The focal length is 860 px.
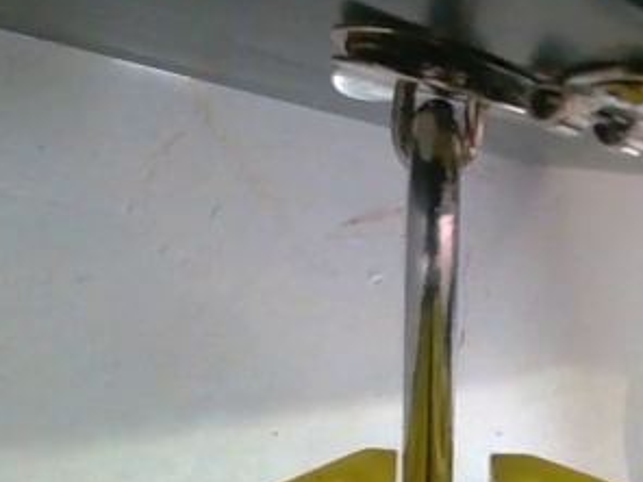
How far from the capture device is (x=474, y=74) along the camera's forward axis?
0.258ft

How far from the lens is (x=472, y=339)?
0.602ft

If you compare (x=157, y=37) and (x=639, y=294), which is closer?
(x=157, y=37)

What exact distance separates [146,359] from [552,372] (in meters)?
0.119

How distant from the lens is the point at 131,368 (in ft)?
0.411

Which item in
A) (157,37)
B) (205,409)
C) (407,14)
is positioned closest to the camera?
(407,14)

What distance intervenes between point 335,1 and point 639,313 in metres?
0.202

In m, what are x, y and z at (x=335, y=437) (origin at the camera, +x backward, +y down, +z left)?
(-0.157, 0.035, -0.003)

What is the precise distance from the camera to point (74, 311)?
118 millimetres

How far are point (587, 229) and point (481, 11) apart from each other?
16.1cm

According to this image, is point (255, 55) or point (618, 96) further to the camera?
point (255, 55)

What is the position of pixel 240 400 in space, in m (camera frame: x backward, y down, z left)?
(-0.140, 0.025, 0.012)

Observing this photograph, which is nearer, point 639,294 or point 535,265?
point 535,265

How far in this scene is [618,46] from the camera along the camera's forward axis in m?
0.066

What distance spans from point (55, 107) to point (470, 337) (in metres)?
0.104

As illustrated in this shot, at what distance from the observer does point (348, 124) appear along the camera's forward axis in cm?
14.8

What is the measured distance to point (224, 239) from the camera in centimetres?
13.3

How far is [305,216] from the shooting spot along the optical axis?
0.144 meters

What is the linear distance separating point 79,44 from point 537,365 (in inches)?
5.47

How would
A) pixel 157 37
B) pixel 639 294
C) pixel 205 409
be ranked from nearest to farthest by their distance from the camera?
pixel 157 37
pixel 205 409
pixel 639 294

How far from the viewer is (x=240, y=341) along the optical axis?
13.8cm

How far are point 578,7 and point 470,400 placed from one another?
13.8cm

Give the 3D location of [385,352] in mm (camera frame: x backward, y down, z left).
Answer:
(-163, 21, -12)
